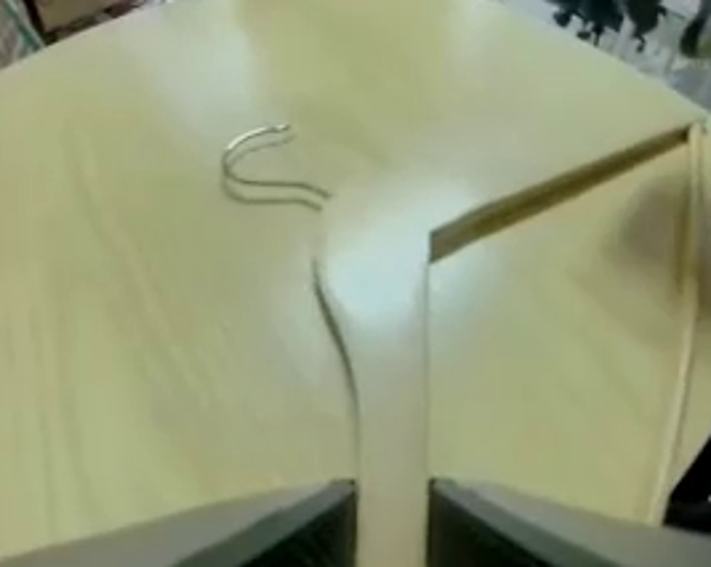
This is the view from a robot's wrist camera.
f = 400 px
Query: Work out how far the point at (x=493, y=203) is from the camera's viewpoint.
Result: ~17 cm
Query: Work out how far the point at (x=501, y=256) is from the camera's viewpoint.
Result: ~16 cm
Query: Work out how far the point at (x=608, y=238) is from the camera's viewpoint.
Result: ~16 cm
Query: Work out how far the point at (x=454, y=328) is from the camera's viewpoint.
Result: ~15 cm
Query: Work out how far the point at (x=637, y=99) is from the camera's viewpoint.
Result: ~24 cm
